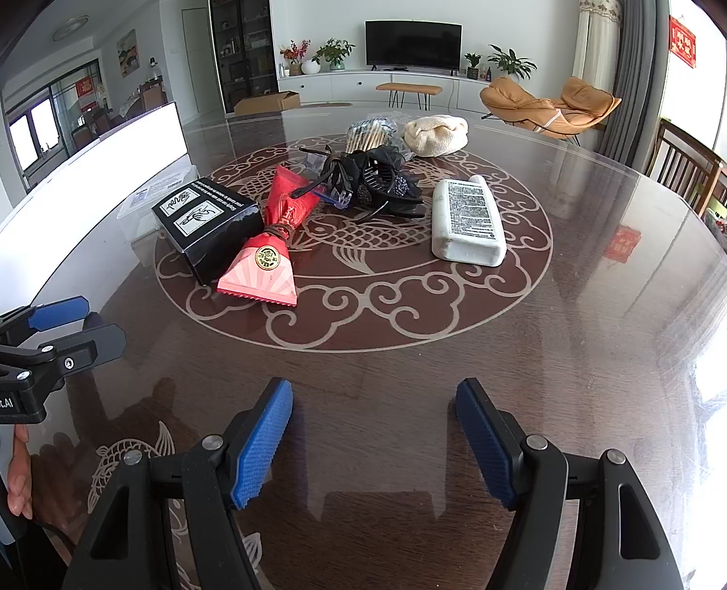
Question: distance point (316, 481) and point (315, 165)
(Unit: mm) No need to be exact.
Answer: Roughly 289 millimeters in a straight line.

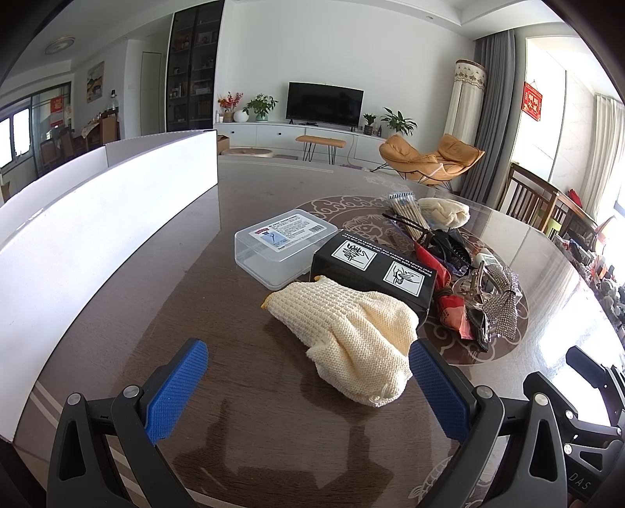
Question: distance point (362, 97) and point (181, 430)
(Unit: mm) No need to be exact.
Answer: Roughly 3150 millimeters in a straight line.

